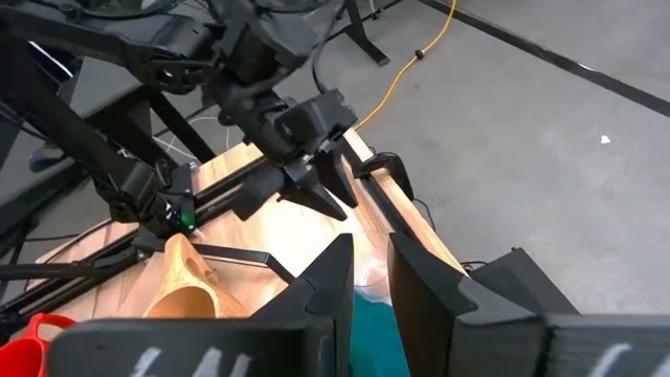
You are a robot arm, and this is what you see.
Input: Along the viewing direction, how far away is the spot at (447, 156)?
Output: 1694 millimetres
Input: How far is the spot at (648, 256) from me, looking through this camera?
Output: 1144 millimetres
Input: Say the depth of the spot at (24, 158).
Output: 1003 millimetres
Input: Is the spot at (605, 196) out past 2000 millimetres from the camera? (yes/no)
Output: no
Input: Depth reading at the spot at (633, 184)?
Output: 1304 millimetres
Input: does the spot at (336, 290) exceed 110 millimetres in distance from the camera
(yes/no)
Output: no
